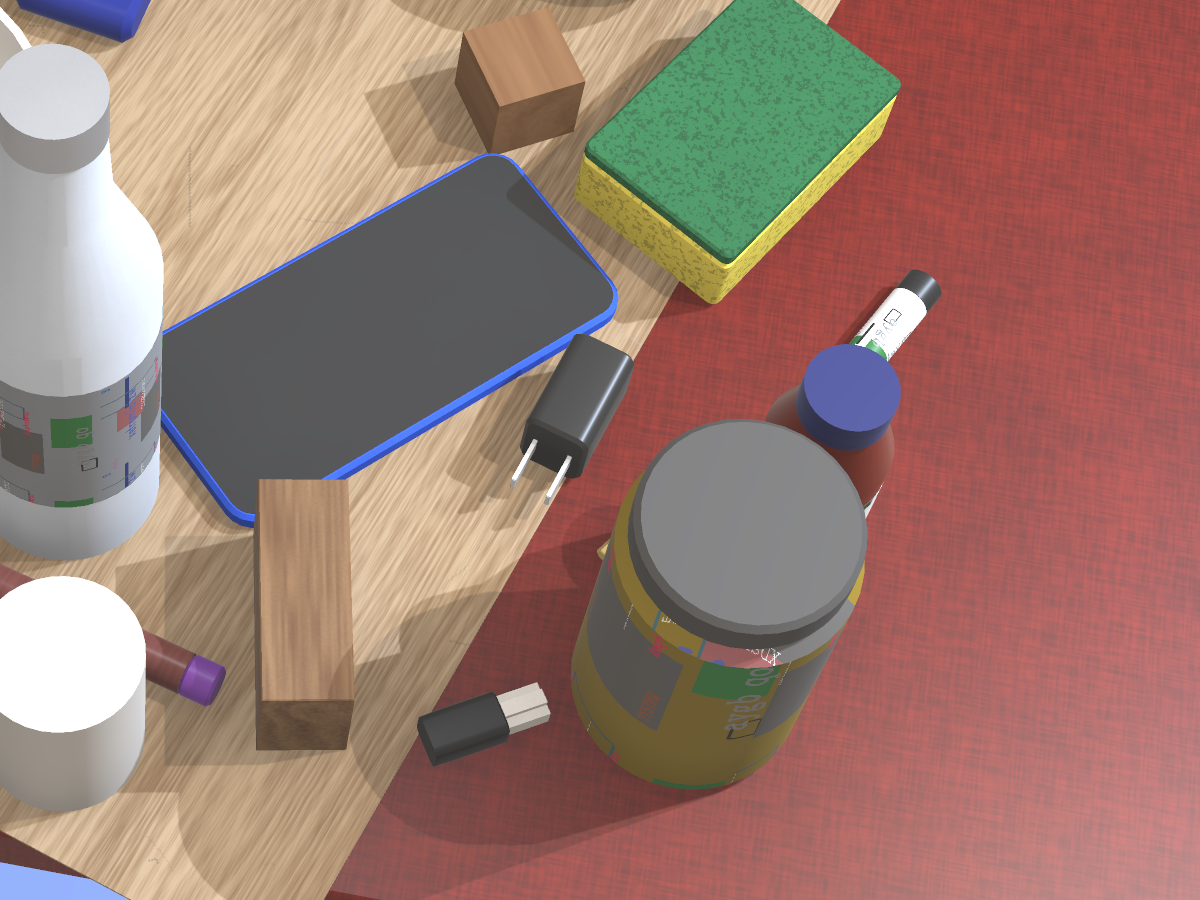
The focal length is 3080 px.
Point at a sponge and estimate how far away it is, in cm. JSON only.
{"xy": [735, 141], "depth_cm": 106.9}
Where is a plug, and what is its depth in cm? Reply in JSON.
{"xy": [480, 723], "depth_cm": 98.3}
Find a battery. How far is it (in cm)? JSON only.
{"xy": [899, 314], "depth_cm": 107.2}
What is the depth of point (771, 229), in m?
1.069
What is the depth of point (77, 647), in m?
0.917
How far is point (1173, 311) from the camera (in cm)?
110.4
